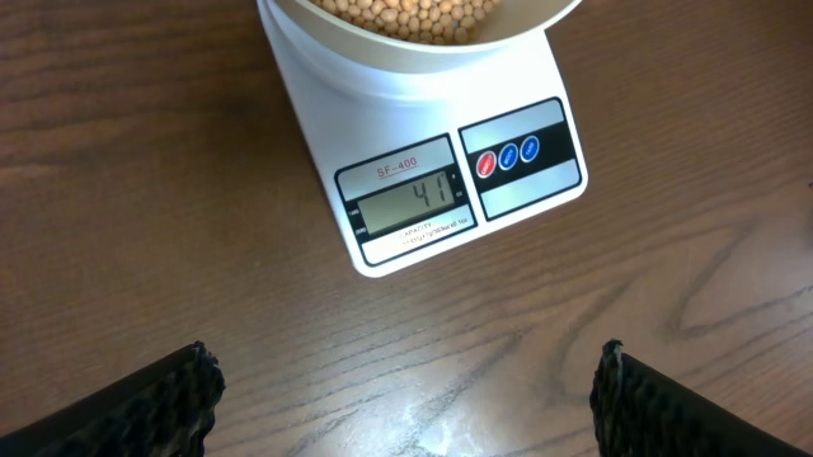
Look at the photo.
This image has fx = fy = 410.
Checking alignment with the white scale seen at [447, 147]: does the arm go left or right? right
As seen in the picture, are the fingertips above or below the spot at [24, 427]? above
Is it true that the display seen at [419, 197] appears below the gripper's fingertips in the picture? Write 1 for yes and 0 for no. 0
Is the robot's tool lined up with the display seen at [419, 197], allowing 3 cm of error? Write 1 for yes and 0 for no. 1
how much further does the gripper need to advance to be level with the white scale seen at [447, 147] 15.4 cm
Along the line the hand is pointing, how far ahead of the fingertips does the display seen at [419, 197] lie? 14.0 cm
